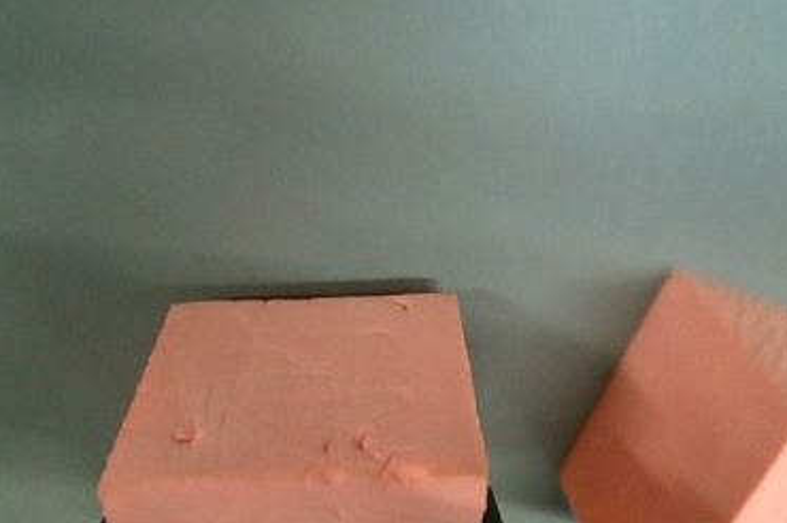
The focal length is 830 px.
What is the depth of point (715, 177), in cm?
18.1
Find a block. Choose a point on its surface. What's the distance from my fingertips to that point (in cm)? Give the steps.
Where the fingertips would meet: pixel (305, 521), depth ≈ 16.4 cm
Block: pixel (296, 479), depth ≈ 12.6 cm
Ahead = object depth - fingertip depth = 12.6 - 16.4 = -3.8 cm
Right of the fingertips ≈ 0.1 cm
Down from the fingertips ≈ -2.0 cm
Total distance = √(ahead² + right² + down²) = √((-3.8)² + 0.1² + (-2.0)²) = 4.3 cm
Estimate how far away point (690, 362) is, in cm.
17.0
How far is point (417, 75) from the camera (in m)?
0.172
